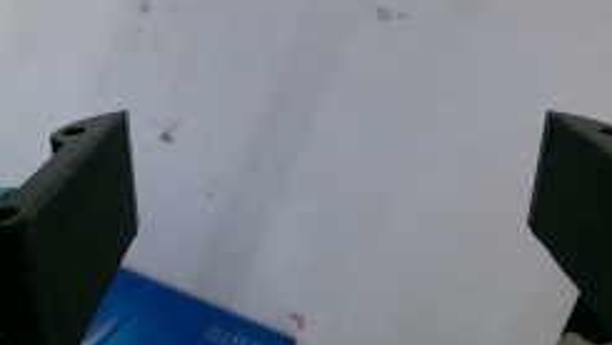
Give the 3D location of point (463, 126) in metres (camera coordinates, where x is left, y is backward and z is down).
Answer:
(-0.089, -0.309, -0.027)

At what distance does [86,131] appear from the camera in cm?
9.4

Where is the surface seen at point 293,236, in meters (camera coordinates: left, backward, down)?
(0.008, -0.327, 0.037)

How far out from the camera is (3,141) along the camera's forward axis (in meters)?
0.33

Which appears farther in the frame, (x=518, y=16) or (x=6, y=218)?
(x=518, y=16)

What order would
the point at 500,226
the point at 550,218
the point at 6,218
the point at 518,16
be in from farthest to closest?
the point at 500,226 > the point at 518,16 > the point at 550,218 > the point at 6,218

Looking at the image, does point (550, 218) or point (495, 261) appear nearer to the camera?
point (550, 218)

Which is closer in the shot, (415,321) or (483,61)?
(483,61)

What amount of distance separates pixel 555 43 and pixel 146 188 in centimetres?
24.9

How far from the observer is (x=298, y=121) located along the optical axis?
314 millimetres

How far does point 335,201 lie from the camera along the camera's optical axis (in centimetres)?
32.1

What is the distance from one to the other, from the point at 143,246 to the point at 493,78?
228mm

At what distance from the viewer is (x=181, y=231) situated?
0.33 metres

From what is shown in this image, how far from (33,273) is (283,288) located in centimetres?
27.0

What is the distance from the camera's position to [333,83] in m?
0.31

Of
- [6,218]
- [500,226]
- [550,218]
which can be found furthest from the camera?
[500,226]

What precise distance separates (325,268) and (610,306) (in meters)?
0.25

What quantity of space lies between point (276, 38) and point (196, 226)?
12.2cm

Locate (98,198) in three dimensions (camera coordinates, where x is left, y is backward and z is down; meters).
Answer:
(0.035, -0.090, 0.004)

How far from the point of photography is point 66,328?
0.08m

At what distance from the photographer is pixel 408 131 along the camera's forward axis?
31.1cm

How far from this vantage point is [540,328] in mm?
327
